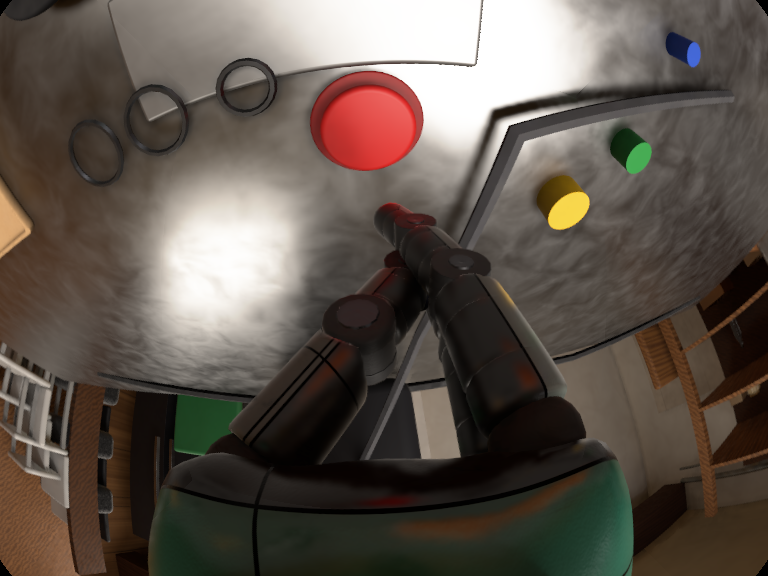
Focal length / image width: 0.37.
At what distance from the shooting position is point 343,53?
11.9cm

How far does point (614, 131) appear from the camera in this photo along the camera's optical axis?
167 mm

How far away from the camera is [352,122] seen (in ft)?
0.483

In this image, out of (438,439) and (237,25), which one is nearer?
(237,25)

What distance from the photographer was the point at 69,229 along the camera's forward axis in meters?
0.165

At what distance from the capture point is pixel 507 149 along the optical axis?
0.165 meters

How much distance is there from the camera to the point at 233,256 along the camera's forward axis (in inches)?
9.98

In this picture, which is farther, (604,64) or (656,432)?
(656,432)

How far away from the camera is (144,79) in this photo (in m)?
0.095

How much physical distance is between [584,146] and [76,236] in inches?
20.51

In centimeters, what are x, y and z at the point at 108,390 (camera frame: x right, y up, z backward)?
(-210.7, -78.4, -133.1)

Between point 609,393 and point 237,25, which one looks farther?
point 609,393

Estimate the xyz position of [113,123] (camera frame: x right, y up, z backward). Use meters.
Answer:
(-0.197, 0.120, -0.113)

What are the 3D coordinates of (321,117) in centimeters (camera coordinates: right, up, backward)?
(-3.9, 10.6, -15.2)

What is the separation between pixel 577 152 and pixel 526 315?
0.324 metres

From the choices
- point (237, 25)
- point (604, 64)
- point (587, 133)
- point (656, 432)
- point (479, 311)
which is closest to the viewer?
point (479, 311)

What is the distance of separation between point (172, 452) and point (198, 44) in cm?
326.0

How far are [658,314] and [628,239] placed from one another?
2.489 ft

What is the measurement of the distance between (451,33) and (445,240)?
0.433 feet

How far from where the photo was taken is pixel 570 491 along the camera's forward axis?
0.023 metres

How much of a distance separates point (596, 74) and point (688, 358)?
149.49 inches

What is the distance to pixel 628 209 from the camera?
0.822ft

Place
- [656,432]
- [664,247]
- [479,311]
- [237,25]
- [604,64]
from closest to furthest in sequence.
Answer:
[479,311] → [237,25] → [604,64] → [664,247] → [656,432]
